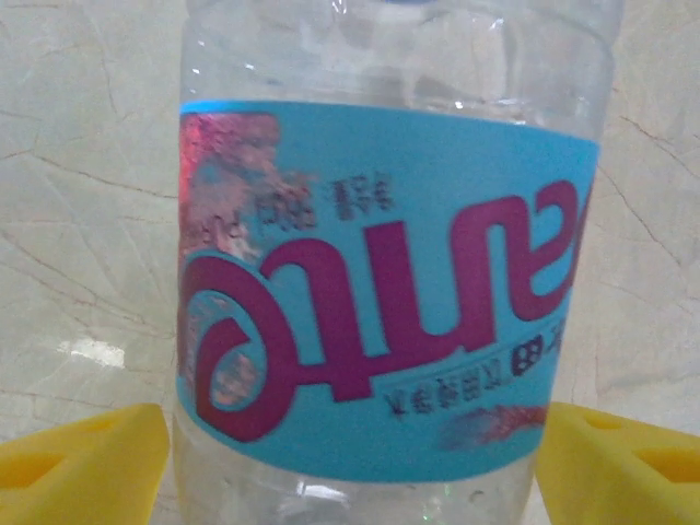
Operator: What's the distance from my viewpoint to point <516, 96>?
Robot: Approximately 123mm.
Operator: What is the distance between the camera and point <293, 148>?
Robot: Approximately 58mm.
Operator: Where along the depth axis is point <166, 28>, counting from the camera?
Robot: Approximately 105mm.
